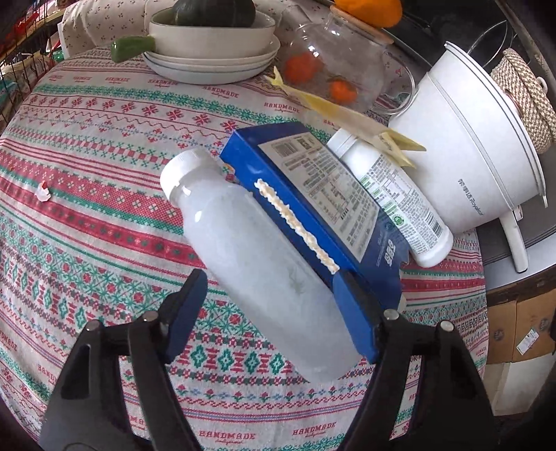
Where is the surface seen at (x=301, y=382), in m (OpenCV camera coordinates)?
(0.024, 0.121, 0.122)

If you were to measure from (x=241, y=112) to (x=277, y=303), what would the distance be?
18.3 centimetres

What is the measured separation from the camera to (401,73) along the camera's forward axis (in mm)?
266

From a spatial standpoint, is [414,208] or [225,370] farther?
[414,208]

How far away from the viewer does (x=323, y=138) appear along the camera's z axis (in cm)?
21.3

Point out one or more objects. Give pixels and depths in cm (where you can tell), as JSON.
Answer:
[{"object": "flattened blue carton", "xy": [313, 194], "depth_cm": 11.9}, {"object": "patterned tablecloth", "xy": [87, 194], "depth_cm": 12.3}, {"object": "frosted plastic bottle", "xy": [250, 257], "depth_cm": 10.1}, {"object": "white labelled bottle", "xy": [393, 194], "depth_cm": 16.0}, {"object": "white electric pot", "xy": [480, 149]}, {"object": "yellow wrapper", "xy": [334, 108], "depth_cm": 15.0}]

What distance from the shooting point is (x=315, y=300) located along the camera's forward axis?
99mm

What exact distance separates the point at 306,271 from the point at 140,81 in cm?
26.3

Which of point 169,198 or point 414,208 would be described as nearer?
point 169,198

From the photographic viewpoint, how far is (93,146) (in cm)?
13.6

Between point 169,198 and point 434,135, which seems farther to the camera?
point 434,135

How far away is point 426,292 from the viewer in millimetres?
183

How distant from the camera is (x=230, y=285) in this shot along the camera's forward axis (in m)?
0.10

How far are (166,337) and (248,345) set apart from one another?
0.259ft

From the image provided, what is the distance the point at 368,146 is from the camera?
16.3 centimetres

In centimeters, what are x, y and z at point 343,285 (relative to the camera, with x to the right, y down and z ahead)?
(3.6, 3.2, 9.4)

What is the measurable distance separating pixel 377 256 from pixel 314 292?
0.183 ft

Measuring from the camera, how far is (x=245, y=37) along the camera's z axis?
15.2 centimetres
